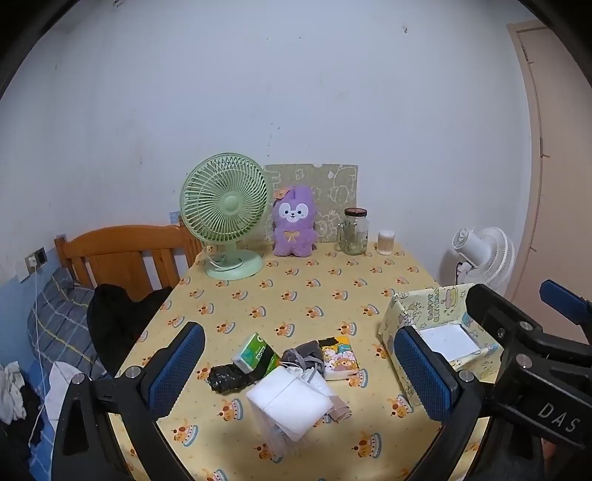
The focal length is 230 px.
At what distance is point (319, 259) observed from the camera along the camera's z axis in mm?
692

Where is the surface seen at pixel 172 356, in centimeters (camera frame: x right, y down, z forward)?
(-5.2, 4.0, 7.8)

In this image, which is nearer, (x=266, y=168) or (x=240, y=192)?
(x=240, y=192)

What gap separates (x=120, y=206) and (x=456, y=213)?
139.9 centimetres

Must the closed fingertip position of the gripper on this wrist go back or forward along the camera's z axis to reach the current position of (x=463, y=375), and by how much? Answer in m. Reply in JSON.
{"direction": "back", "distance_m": 0.068}

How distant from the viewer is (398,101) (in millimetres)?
612

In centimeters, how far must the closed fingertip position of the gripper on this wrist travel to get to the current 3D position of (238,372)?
21.3

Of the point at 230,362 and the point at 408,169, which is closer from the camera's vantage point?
the point at 230,362

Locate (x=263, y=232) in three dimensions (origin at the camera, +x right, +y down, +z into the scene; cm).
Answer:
(-12.6, -9.2, 79.6)

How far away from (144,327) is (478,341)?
1019 mm

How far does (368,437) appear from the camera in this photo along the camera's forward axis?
210 millimetres

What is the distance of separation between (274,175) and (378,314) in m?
0.536

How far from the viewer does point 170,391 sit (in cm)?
6.8

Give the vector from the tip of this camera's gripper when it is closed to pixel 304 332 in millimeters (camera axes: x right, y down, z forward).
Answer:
(10, 101, 275)

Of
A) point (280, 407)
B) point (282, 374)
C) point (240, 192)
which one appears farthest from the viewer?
point (240, 192)

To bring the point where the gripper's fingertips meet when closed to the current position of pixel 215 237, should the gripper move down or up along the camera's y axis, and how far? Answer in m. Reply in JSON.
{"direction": "up", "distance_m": 0.084}

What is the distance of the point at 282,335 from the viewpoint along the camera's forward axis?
0.399 meters

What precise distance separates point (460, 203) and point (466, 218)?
81mm

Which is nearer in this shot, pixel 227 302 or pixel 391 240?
pixel 227 302

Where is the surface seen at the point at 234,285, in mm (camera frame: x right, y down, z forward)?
(-164, 67, 566)

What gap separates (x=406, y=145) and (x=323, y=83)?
36.6 centimetres

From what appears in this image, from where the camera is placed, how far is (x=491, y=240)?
0.661 metres

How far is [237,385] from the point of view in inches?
10.68

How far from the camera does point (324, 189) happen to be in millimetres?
746

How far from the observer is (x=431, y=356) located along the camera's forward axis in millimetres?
78

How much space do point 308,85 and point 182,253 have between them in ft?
2.476

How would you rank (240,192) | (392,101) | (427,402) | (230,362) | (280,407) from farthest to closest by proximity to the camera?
1. (392,101)
2. (240,192)
3. (230,362)
4. (280,407)
5. (427,402)
